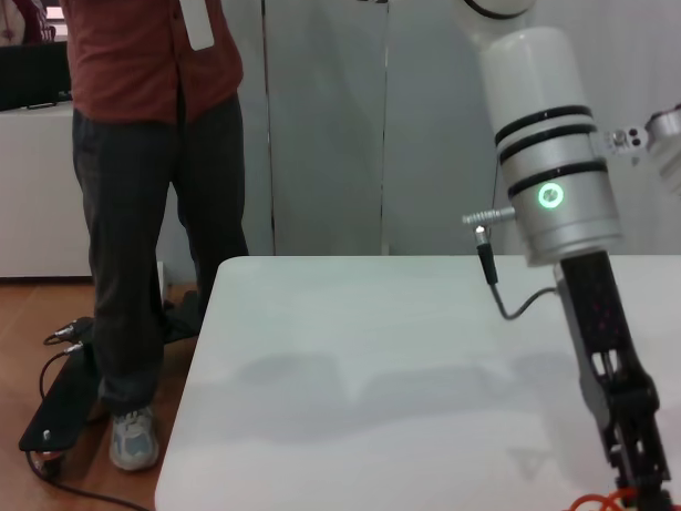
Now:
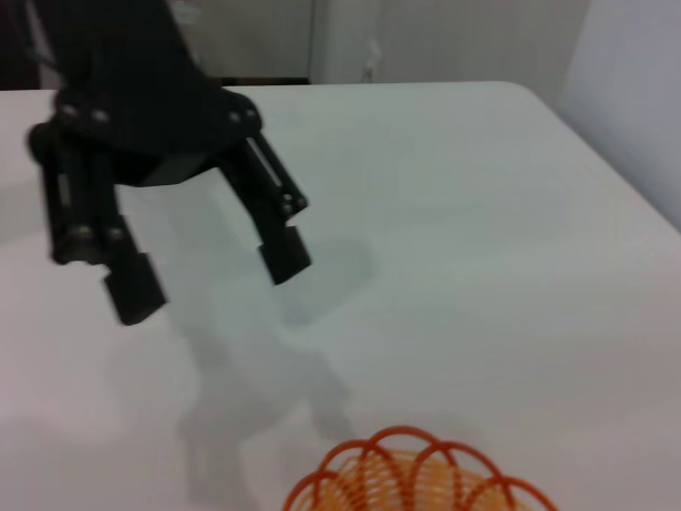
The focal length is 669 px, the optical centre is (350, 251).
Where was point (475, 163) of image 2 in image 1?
[674, 321]
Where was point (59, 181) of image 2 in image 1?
moved
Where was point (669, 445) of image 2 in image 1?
out of view
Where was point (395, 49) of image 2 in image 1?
hidden
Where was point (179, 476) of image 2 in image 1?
out of view
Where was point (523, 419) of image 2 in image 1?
out of view
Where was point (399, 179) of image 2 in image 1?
hidden
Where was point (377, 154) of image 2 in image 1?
hidden
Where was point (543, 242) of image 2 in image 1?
out of view
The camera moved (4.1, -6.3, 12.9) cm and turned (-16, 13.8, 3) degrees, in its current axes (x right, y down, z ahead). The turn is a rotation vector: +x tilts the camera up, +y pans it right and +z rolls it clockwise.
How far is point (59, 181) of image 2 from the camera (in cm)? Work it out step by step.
Same point in image 1: it moved, so can't triangulate
Estimated depth ≈ 22.0 cm
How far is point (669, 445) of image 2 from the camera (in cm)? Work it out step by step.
Same point in image 1: out of view, so can't triangulate
Estimated depth ≈ 39.0 cm
